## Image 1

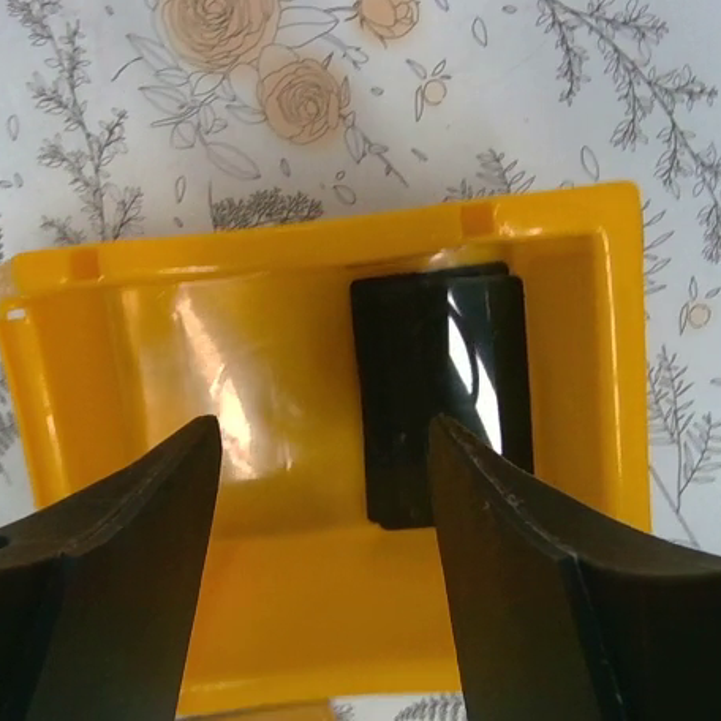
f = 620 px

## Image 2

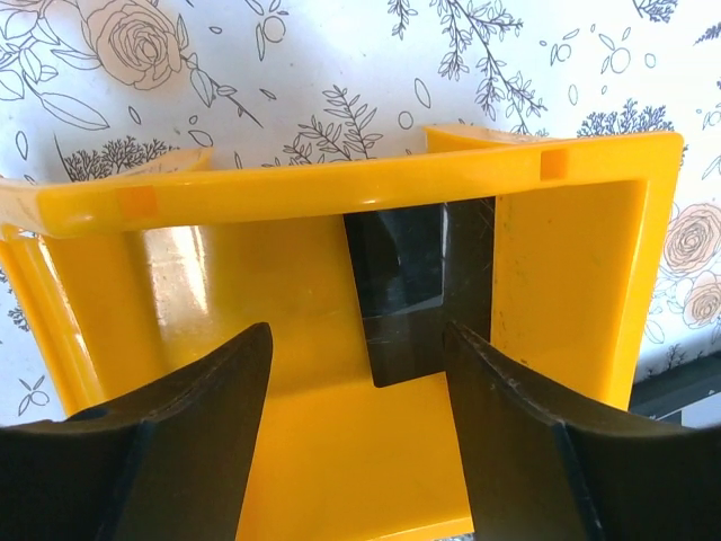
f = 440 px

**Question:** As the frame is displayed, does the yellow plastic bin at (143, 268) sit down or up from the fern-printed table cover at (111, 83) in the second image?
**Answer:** Down.

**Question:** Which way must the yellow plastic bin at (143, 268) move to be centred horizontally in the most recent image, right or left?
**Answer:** Right.

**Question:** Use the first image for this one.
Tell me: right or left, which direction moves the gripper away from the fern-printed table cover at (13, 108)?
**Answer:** Right.

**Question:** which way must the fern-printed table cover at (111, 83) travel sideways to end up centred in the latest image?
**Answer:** Right.

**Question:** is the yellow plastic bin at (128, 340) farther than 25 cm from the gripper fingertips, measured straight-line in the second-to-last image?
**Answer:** No.

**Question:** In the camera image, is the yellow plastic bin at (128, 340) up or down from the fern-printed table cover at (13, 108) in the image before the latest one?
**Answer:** Down.

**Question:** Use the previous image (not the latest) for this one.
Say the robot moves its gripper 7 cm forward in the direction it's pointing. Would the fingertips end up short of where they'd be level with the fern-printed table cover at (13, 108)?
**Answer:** Yes.

